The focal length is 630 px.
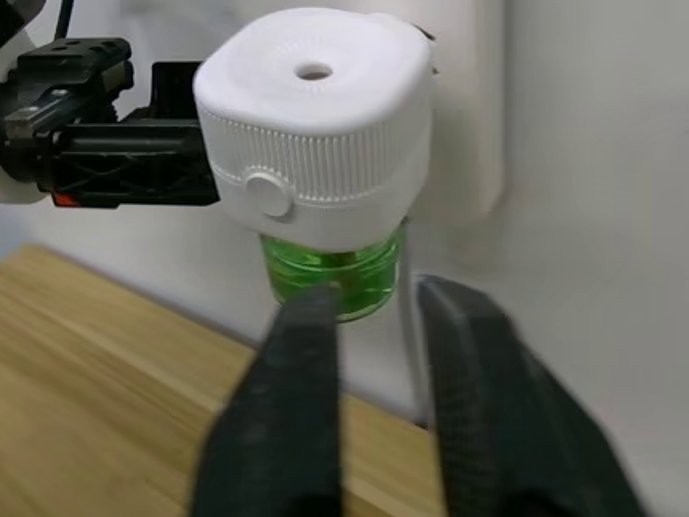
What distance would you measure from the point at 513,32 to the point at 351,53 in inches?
2.70

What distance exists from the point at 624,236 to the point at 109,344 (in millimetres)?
384

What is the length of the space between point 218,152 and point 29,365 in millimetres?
385

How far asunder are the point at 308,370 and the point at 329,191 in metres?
0.094

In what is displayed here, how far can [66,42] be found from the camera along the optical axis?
25.8 centimetres

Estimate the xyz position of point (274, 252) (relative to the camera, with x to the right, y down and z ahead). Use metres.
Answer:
(-0.022, -0.002, 0.196)

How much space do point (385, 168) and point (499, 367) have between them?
9.8cm

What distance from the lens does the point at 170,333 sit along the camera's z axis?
0.476 meters

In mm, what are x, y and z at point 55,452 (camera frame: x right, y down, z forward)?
(-190, 127, 407)

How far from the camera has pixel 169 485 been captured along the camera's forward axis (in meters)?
0.375

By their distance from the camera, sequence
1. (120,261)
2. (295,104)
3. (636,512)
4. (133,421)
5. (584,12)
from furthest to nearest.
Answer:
(120,261) → (133,421) → (584,12) → (295,104) → (636,512)

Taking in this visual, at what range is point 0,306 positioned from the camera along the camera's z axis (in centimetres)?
53.9

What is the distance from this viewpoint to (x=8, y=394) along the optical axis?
0.454 meters

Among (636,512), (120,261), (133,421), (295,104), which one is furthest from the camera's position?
(120,261)

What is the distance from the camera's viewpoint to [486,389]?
72 mm

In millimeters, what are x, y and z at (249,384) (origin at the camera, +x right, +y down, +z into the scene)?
(-11, 15, 74)

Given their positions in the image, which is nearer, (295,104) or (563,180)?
(295,104)

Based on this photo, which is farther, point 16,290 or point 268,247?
point 16,290

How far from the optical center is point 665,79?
19.1 centimetres

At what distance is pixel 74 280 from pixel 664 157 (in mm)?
491

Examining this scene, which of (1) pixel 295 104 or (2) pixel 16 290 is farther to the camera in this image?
(2) pixel 16 290

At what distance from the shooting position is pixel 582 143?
8.61 inches

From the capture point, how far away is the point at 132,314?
0.501 meters
